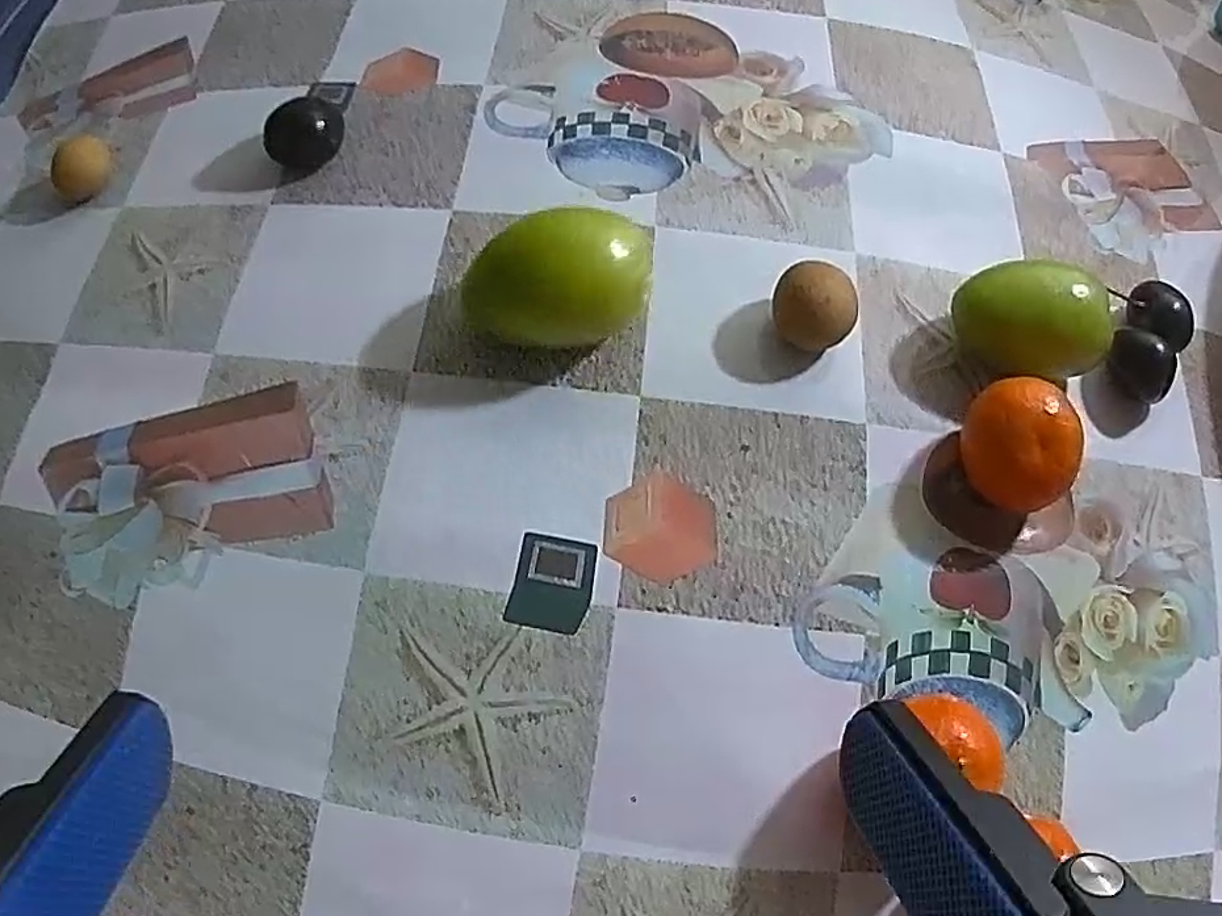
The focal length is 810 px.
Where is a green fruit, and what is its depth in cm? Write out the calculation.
Location: (568, 275)
Endpoints: (464, 277), (649, 277)
Apparent size = 649 − 464 = 185 px
Physical size ≈ 5.0 cm
Depth = focal length × physical size ÷ apparent size = 810 × 5.0 ÷ 185 = 21.9 cm
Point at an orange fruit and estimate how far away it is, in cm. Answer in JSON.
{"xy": [1021, 435], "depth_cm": 17.8}
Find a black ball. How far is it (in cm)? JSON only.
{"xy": [1159, 305], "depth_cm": 19.8}
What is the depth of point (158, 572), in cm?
21.7
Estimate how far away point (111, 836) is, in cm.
8.6
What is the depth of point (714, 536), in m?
0.206
